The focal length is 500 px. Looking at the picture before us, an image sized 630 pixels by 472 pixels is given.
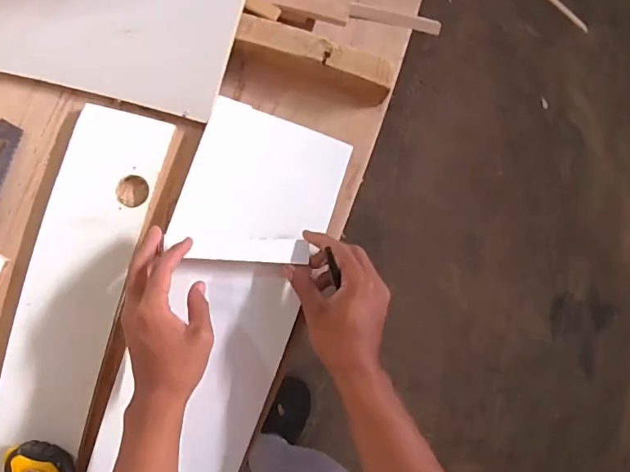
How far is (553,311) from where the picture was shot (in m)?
1.429

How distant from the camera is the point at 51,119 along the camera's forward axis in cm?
53.0

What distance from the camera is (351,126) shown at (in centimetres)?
59.1

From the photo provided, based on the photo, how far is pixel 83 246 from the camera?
1.701 ft

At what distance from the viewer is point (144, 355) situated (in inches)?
16.39

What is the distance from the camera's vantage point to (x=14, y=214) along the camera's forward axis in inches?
20.19

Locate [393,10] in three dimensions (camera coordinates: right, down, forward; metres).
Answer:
(0.115, -0.301, 0.623)

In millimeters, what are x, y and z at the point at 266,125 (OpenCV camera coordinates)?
(-51, -123, 551)

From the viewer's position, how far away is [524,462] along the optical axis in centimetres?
135.3

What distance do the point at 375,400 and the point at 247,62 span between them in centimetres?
39.7

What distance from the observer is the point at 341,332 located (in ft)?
1.540

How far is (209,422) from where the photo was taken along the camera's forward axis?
1.657 ft

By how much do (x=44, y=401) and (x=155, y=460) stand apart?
0.585 ft

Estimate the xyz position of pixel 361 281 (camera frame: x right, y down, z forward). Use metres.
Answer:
(0.045, 0.044, 0.484)
